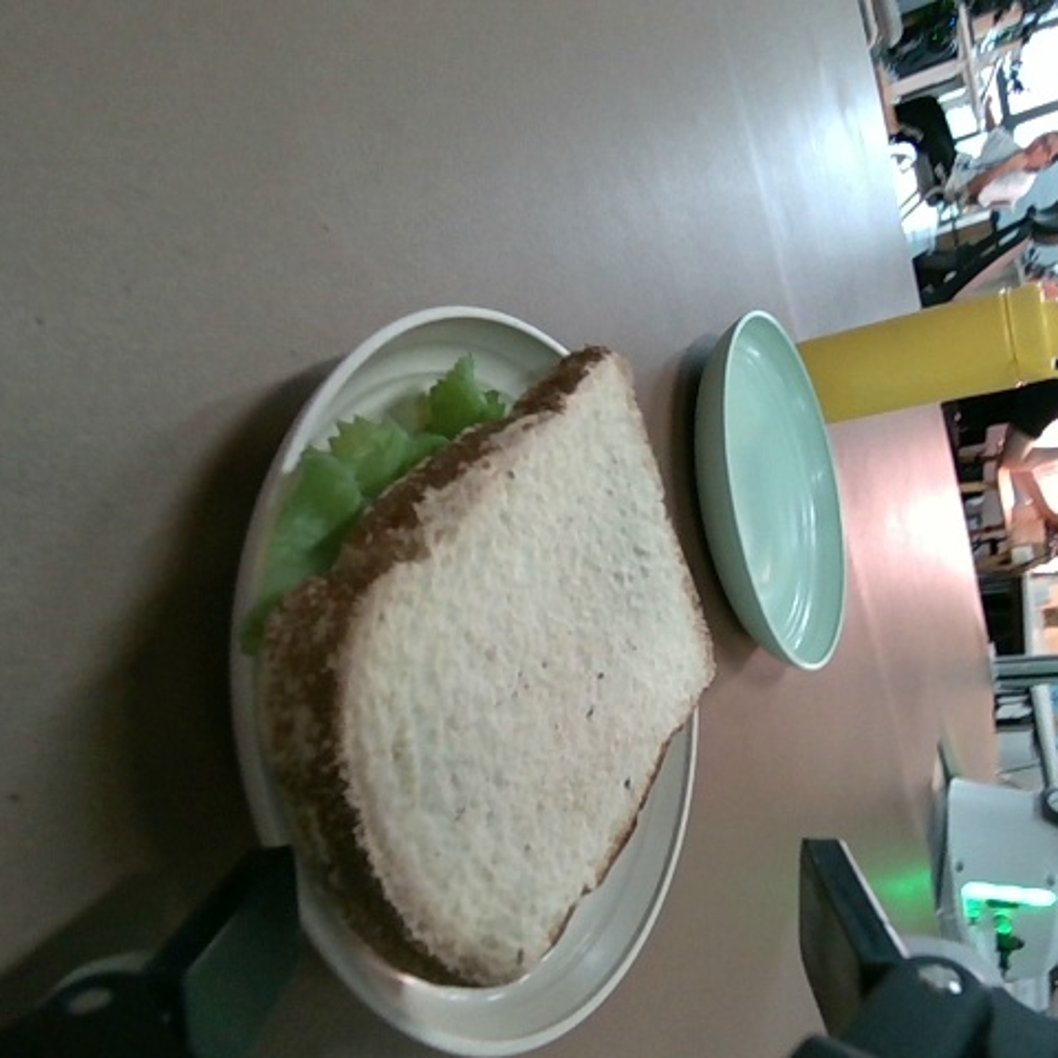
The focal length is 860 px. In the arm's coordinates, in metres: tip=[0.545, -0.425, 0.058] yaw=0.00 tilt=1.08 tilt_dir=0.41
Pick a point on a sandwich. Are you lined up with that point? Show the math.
Sandwich: at (490, 719)
Spot straight below the gripper: (513, 859)
Offset right in the picture ≈ -0.007 m
Offset up in the picture ≈ 0.027 m
Picture right, in the arm's axes = (cos(yaw), sin(yaw)) = (cos(0.00), sin(0.00)) = (1.000, 0.000)
Picture up, in the arm's axes = (-sin(yaw), cos(yaw)) = (0.000, 1.000)
Move = offset right × picture right + offset up × picture up = -0.007 × (1.000, 0.000) + 0.027 × (0.000, 1.000) = (-0.007, 0.027) m
New position = tip + move = (0.545, -0.425) + (-0.007, 0.027) = (0.538, -0.398) m
Distance to move = √((-0.007)² + 0.027²) = 0.028 m
Lined up (within 0.02 m)? 0.028 ≥ 0.02, so no
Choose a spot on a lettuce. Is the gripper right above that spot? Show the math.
Lettuce: at (358, 474)
Spot straight below the gripper: (513, 859)
Offset right in the picture ≈ -0.022 m
Offset up in the picture ≈ 0.079 m
Picture right, in the arm's axes = (cos(yaw), sin(yaw)) = (cos(0.00), sin(0.00)) = (1.000, 0.000)
Picture up, in the arm's axes = (-sin(yaw), cos(yaw)) = (0.000, 1.000)
Move = offset right × picture right + offset up × picture up = -0.022 × (1.000, 0.000) + 0.079 × (0.000, 1.000) = (-0.022, 0.079) m
New position = tip + move = (0.545, -0.425) + (-0.022, 0.079) = (0.523, -0.346) m
Distance to move = √((-0.022)² + 0.079²) = 0.082 m
Lined up (within 0.02 m)? 0.082 ≥ 0.02, so no
